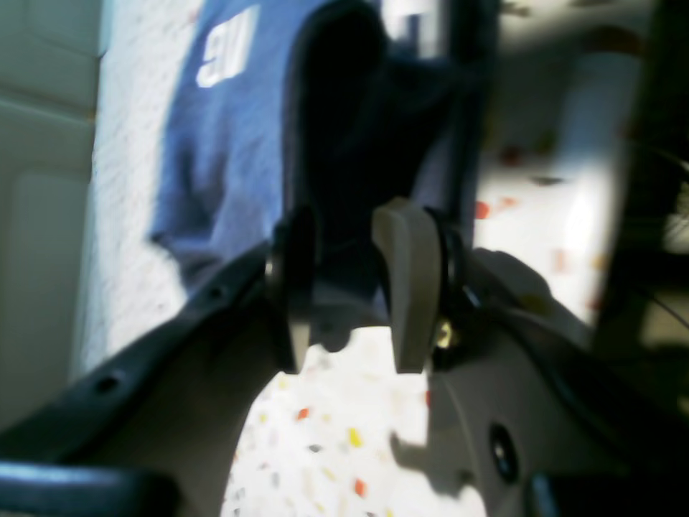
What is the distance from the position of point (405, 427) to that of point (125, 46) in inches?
25.97

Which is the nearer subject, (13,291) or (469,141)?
(469,141)

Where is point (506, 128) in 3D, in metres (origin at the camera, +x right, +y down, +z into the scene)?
(0.065, -0.053, 0.155)

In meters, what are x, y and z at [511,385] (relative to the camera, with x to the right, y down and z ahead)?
(0.031, 0.024, 0.071)

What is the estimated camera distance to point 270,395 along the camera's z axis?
0.273 m

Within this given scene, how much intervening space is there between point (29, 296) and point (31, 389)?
15.5 cm

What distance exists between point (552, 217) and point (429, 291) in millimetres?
82

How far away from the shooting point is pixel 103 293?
625mm

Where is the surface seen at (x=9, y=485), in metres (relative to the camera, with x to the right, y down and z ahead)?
(-0.035, 0.024, 0.041)

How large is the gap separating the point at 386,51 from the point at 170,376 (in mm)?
112

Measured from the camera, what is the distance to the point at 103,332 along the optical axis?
62.1cm

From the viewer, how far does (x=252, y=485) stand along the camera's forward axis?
285mm

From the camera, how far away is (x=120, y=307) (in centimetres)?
55.3

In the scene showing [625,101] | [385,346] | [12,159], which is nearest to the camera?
[625,101]

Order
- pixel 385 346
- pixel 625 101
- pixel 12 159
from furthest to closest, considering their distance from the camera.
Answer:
pixel 12 159 > pixel 385 346 > pixel 625 101

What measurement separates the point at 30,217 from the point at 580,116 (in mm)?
786

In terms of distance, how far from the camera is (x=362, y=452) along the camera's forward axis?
0.206m

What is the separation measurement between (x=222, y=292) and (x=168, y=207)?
130 millimetres

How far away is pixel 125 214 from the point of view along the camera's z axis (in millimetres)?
553

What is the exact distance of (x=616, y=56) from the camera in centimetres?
12.9

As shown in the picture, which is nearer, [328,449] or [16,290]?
[328,449]

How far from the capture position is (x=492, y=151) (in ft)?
0.519
